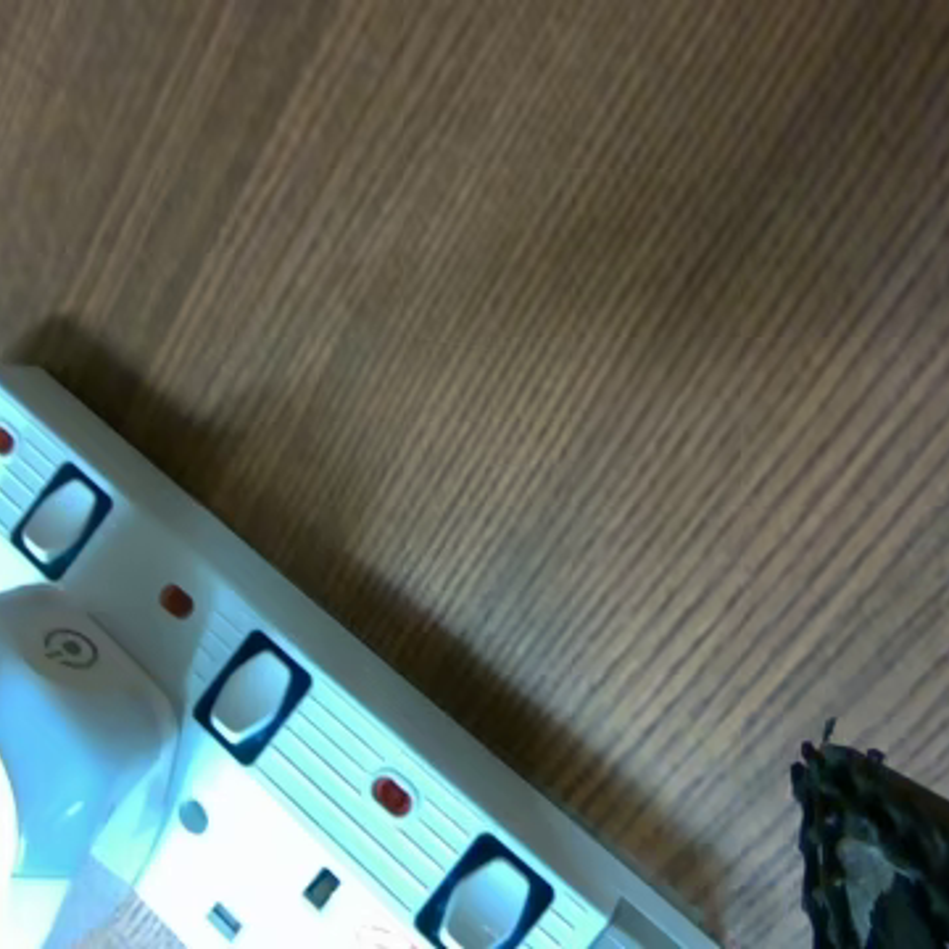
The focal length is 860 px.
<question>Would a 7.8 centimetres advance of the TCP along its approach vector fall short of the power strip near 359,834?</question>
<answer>No.</answer>
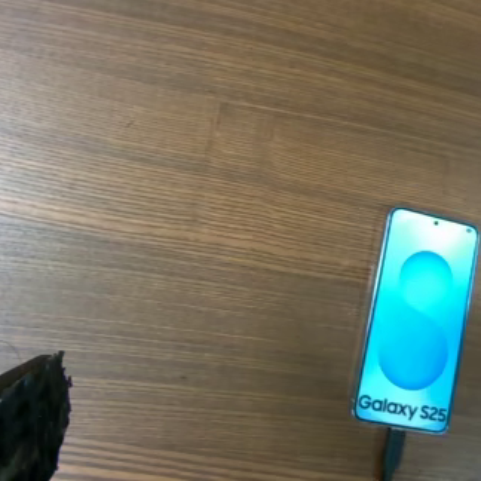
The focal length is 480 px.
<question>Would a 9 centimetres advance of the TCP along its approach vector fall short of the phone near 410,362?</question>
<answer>Yes.</answer>
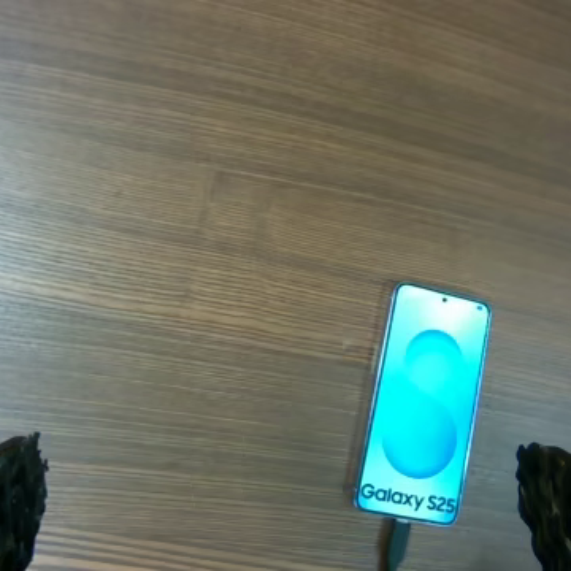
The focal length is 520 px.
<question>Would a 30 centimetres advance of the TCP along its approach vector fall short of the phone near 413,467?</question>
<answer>No.</answer>
